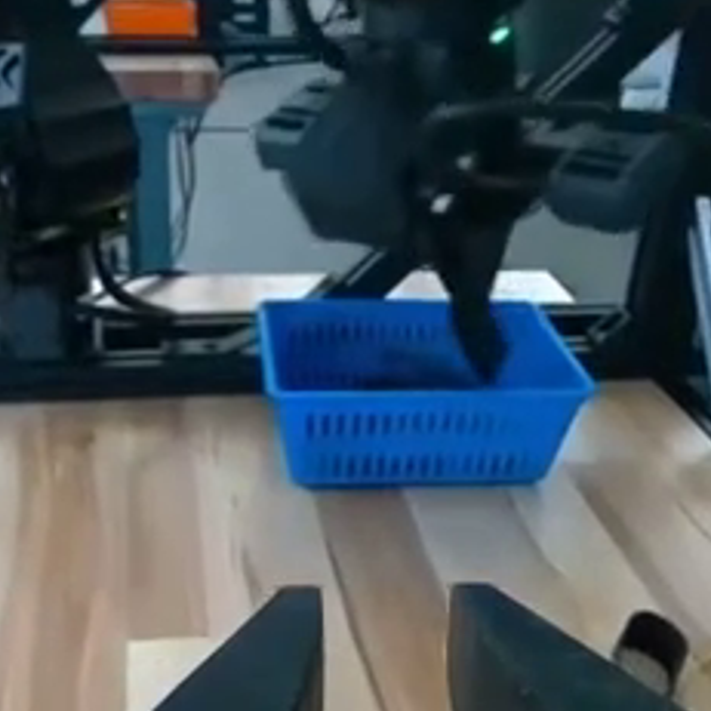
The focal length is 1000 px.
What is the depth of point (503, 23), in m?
0.366
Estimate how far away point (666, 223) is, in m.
0.554
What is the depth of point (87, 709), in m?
0.355
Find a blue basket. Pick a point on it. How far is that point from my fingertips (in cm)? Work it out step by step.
Where the fingertips would meet: pixel (397, 636), depth ≈ 11.0 cm
Blue basket: pixel (423, 395), depth ≈ 45.1 cm
Forward = object depth - fingertip depth = 45.1 - 11.0 = 34.1 cm
Right of the fingertips ≈ 4.3 cm
Down from the fingertips ≈ -4.9 cm
Straight-line distance = √(forward² + right² + down²) = √(34.1² + 4.3² + (-4.9)²) = 34.7 cm
